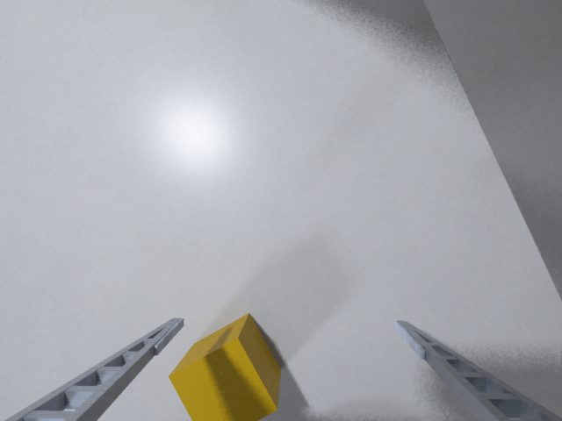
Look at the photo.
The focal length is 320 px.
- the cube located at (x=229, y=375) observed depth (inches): 6.9
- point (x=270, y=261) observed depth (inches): 8.6
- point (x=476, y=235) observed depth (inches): 8.4
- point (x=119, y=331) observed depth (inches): 8.8
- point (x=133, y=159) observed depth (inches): 8.8
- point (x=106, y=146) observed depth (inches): 8.9
